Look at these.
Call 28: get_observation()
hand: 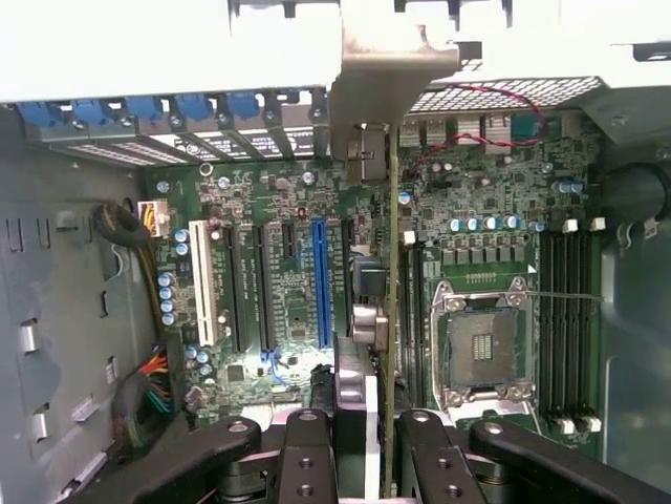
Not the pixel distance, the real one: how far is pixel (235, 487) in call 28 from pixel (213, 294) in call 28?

About 210 mm, straight-line.

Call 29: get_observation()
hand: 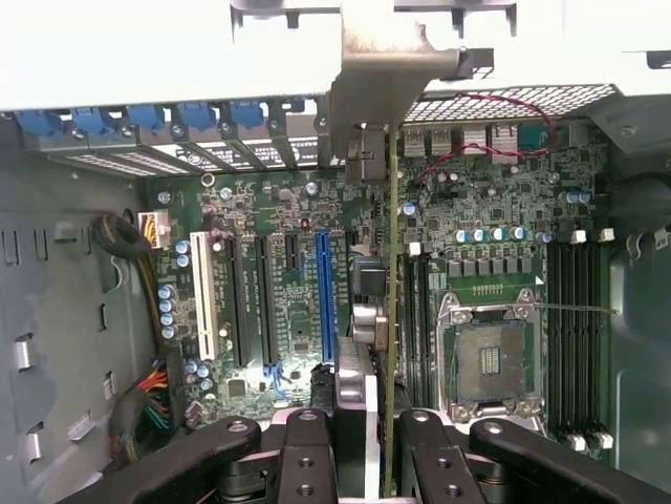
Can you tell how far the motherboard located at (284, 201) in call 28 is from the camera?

Looks like 288 mm.

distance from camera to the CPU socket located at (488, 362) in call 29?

That's 296 mm.

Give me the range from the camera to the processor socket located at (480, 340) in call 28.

I'd say 303 mm.

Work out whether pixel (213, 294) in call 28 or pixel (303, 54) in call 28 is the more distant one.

The farther one is pixel (213, 294) in call 28.

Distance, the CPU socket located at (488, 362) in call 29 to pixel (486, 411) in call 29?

I get 35 mm.

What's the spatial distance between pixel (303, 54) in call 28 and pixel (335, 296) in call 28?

That's roughly 186 mm.

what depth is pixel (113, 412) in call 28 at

The camera is 232 mm from pixel (113, 412) in call 28.

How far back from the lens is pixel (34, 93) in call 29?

Close to 129 mm.

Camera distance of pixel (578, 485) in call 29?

That's 79 mm.

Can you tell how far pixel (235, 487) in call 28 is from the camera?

Around 92 mm.

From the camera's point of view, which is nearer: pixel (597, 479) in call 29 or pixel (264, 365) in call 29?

Should be pixel (597, 479) in call 29.

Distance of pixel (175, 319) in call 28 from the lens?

It's about 290 mm away.

